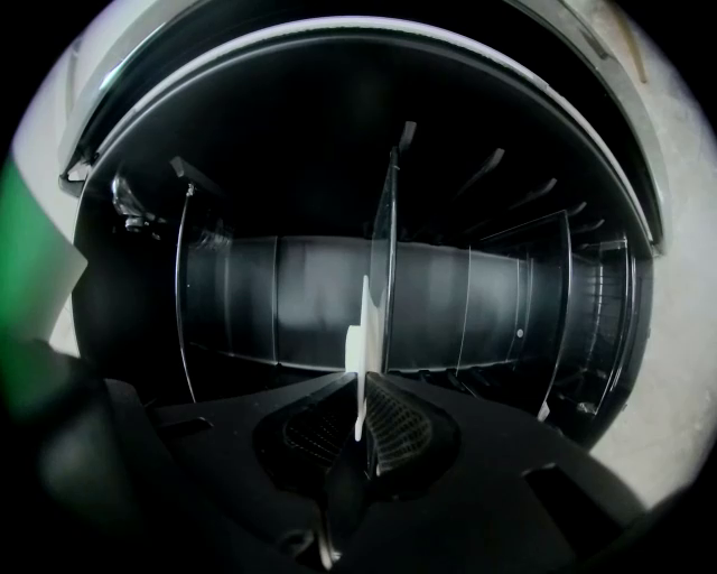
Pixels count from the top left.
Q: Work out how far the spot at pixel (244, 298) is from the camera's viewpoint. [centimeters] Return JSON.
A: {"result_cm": 35.4}
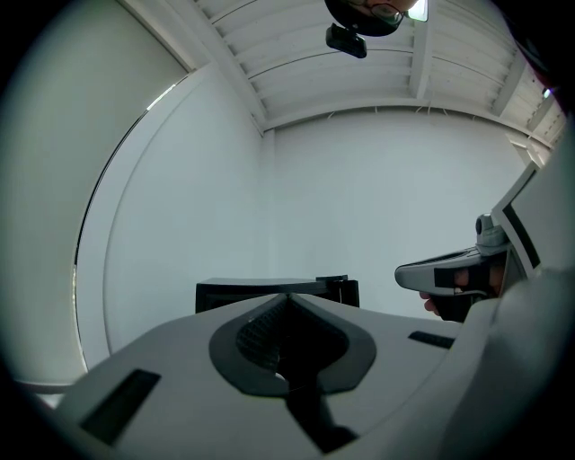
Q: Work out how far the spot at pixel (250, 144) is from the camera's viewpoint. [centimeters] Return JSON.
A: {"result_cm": 130.7}
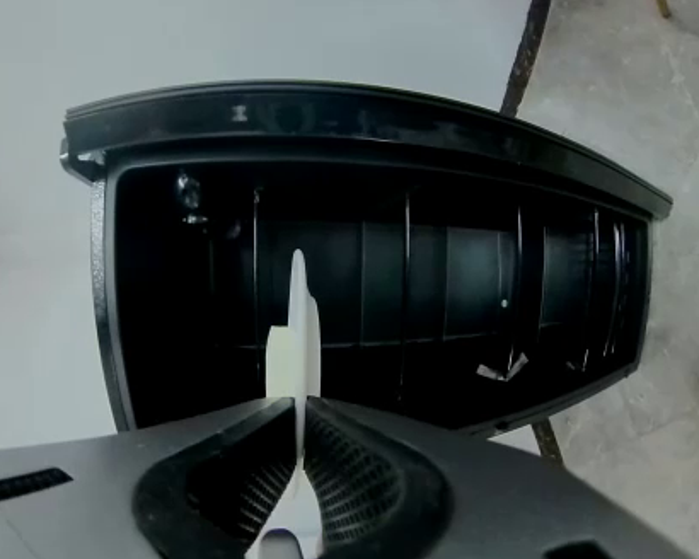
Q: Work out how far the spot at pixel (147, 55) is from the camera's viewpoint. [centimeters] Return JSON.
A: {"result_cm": 45.5}
